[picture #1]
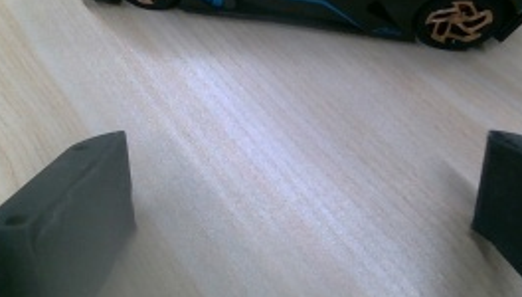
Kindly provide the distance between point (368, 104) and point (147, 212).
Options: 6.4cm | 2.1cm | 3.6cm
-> 6.4cm
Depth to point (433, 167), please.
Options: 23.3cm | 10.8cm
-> 10.8cm
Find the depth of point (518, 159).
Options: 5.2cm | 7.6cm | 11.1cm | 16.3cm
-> 7.6cm
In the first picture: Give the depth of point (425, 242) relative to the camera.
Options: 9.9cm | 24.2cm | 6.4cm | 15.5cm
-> 9.9cm
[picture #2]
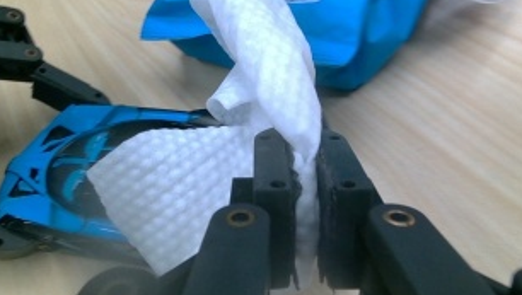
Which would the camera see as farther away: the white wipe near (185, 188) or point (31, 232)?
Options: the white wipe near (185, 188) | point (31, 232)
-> point (31, 232)
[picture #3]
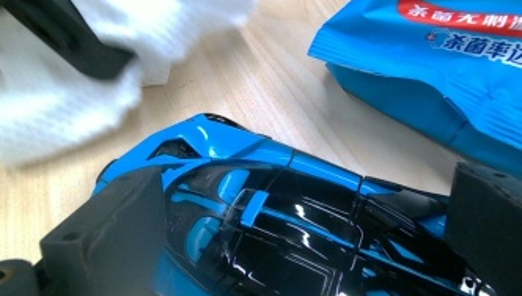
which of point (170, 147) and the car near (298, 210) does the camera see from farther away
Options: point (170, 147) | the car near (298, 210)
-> point (170, 147)
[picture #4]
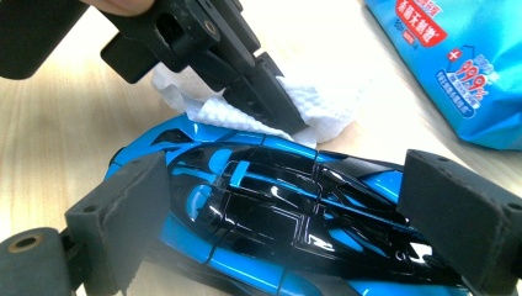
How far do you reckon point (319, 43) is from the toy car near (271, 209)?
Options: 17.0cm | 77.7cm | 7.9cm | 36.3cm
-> 17.0cm
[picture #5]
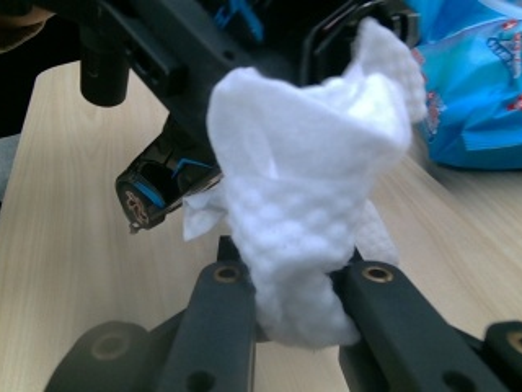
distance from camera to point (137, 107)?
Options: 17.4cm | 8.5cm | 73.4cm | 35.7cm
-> 35.7cm
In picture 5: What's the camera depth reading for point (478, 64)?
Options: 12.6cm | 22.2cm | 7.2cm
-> 22.2cm
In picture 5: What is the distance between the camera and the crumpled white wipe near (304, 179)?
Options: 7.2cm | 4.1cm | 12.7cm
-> 7.2cm
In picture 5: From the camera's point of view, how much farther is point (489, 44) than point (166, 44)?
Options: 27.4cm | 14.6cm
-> 14.6cm
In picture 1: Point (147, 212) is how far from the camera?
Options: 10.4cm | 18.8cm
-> 10.4cm
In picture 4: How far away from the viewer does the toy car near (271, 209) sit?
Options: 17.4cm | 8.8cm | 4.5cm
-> 8.8cm
